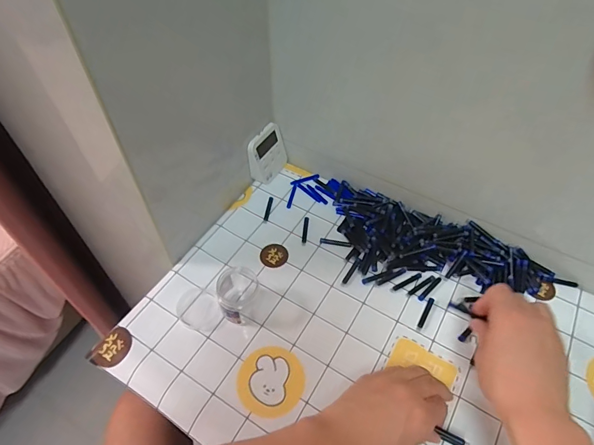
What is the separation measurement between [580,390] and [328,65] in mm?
513

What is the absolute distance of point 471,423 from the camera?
44.3 centimetres

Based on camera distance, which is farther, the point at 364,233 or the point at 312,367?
the point at 364,233

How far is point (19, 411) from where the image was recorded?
43.74 inches

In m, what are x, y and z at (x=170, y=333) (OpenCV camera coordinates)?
(-0.158, 0.139, 0.499)

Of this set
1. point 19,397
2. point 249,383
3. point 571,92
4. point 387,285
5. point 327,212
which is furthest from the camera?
point 19,397

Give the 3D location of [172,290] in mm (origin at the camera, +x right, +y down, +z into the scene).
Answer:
(-167, 91, 534)

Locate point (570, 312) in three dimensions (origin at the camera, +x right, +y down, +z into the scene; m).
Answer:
(0.364, 0.120, 0.530)

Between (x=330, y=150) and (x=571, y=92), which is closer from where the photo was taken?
(x=571, y=92)

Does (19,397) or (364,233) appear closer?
(364,233)

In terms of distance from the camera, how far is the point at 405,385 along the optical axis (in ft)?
1.265

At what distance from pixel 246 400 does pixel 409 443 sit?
0.602ft

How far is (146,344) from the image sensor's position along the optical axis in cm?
48.7

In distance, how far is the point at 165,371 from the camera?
0.469 m

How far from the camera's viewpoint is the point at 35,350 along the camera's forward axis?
0.975 meters

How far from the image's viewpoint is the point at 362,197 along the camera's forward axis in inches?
24.82

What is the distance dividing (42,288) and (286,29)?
818 mm

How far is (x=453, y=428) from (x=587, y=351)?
20.5 cm

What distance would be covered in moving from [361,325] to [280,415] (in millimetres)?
148

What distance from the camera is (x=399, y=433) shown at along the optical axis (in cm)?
35.5

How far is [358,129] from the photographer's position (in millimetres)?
604

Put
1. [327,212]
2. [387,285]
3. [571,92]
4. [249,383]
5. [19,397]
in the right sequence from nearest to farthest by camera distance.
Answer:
[571,92]
[249,383]
[387,285]
[327,212]
[19,397]

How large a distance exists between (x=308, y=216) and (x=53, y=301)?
719 mm
